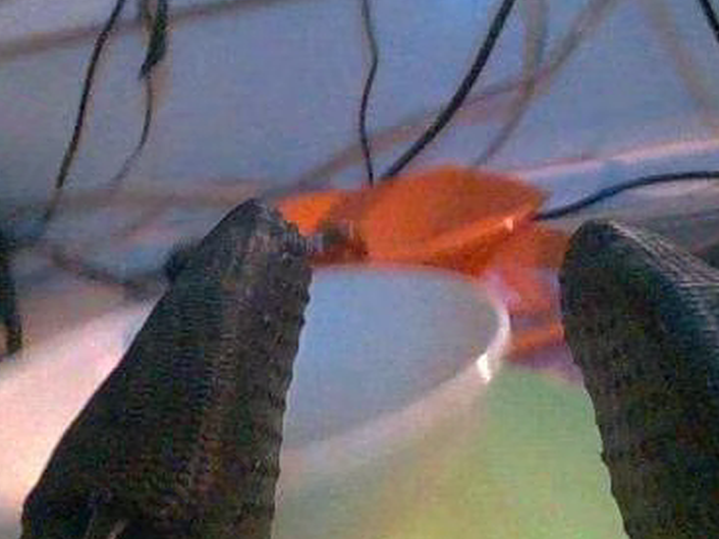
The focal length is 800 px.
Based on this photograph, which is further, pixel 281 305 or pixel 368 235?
pixel 368 235

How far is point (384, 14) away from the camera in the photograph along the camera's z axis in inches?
22.06

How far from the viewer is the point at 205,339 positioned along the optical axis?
0.233 ft

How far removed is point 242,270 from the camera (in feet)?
0.27

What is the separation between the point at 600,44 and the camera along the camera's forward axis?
0.56 m

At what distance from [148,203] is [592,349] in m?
0.56

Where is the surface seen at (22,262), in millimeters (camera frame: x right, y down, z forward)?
(-264, -5, 621)

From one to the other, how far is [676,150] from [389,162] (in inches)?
8.60

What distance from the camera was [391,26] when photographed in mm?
562

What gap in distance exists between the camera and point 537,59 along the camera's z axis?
1.862 ft

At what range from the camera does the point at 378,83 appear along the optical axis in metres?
0.57

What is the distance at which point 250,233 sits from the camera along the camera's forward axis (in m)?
0.09

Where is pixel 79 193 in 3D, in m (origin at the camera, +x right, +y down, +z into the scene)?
(-0.223, -0.060, 0.625)

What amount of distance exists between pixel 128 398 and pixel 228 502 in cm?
1.2

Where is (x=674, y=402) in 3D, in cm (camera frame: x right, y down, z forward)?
(2.8, 1.2, 7.0)

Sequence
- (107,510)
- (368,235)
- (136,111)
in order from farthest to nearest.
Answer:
(136,111)
(368,235)
(107,510)

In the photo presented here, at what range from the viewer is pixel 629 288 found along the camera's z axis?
8.2 centimetres

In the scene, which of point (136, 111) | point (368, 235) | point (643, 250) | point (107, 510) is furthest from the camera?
point (136, 111)

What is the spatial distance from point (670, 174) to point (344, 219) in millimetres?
259

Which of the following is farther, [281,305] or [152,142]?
[152,142]

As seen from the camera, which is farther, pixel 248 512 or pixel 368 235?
pixel 368 235

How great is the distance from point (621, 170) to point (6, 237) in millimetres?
480

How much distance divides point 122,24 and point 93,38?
29 mm
